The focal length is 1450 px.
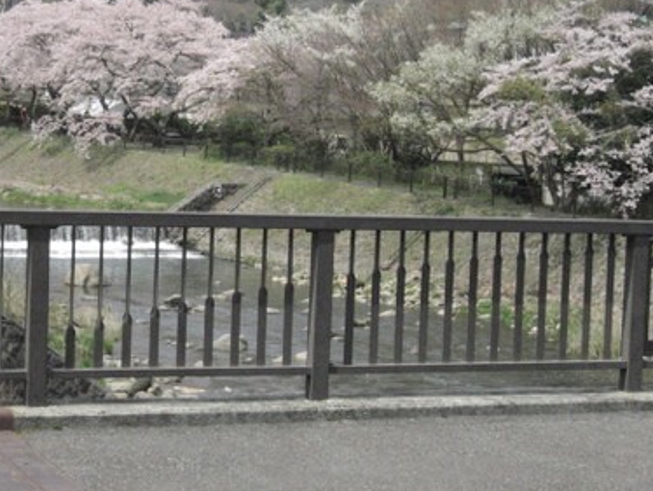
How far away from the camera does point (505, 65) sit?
3796cm

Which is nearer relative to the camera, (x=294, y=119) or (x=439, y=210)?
(x=439, y=210)

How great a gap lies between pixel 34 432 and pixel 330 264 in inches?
81.5

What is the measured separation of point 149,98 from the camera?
203 feet

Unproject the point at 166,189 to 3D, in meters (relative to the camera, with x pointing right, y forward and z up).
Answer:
(-5.77, 52.24, 2.02)

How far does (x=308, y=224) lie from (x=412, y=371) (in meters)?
1.22

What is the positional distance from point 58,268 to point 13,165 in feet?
103

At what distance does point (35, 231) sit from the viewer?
26.3ft

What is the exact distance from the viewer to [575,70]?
36633 mm

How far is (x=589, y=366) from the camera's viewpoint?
9.72 m

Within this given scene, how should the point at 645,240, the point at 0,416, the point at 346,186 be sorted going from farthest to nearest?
the point at 346,186 > the point at 645,240 > the point at 0,416

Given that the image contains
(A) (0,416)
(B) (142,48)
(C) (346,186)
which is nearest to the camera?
(A) (0,416)

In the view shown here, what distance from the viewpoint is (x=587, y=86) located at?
35958mm

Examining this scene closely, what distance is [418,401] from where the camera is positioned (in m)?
9.03

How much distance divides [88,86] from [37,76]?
4.35 metres

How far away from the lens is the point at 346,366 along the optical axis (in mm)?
8985

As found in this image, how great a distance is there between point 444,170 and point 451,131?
190 inches

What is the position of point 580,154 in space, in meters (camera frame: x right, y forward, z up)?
(6.29, 36.28, 2.25)

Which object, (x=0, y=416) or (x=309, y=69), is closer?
(x=0, y=416)

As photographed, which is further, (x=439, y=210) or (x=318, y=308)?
(x=439, y=210)

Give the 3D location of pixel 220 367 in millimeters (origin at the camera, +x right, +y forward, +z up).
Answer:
(-641, 8792, -741)

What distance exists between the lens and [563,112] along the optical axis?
3594cm

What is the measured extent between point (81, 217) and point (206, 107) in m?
48.9
